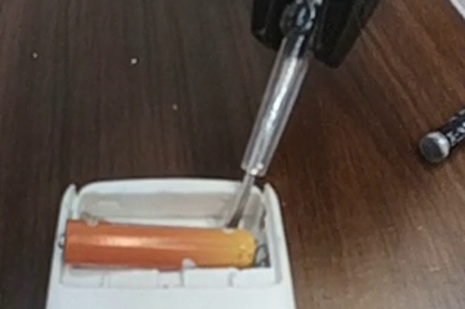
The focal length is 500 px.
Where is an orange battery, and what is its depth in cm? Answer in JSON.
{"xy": [93, 244], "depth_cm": 10.5}
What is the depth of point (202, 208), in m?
0.124
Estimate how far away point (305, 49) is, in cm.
11.1
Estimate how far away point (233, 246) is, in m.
0.109
